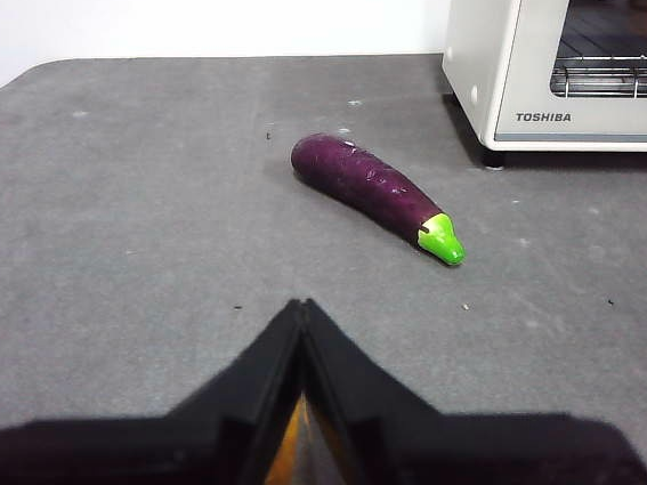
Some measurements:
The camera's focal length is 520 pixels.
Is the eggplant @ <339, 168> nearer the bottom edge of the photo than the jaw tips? No.
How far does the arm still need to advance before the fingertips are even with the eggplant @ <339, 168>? It's 10.4 inches.
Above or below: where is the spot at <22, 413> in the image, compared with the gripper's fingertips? In the image, the spot at <22, 413> is below the gripper's fingertips.
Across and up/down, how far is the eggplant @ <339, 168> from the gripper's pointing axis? It's 1.1 inches to the right and 1.3 inches down in the gripper's frame.
